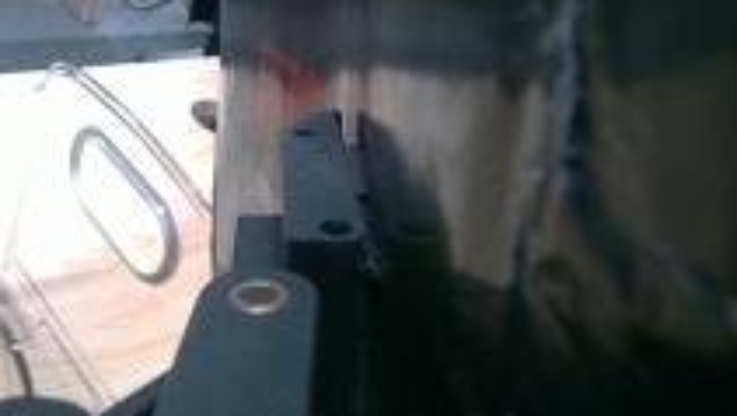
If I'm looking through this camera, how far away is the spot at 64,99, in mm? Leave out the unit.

319

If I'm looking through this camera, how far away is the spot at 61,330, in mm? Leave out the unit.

389

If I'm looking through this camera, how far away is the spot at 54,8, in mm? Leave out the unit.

1788

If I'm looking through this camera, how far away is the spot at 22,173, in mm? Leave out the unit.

351

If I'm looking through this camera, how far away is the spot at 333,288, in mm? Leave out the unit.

85

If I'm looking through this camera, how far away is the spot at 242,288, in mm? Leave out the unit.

75

